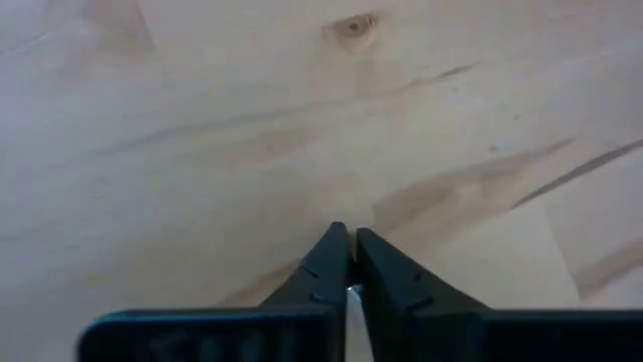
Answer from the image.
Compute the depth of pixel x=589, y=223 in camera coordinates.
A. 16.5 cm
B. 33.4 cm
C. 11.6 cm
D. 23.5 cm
C
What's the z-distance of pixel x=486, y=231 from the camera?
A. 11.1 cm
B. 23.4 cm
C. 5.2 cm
A
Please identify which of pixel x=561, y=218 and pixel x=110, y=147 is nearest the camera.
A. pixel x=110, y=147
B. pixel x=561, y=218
A
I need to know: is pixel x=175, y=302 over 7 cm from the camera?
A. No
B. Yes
B
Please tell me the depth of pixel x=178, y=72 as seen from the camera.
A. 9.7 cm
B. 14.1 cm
A
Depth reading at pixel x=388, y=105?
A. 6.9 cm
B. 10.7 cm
B
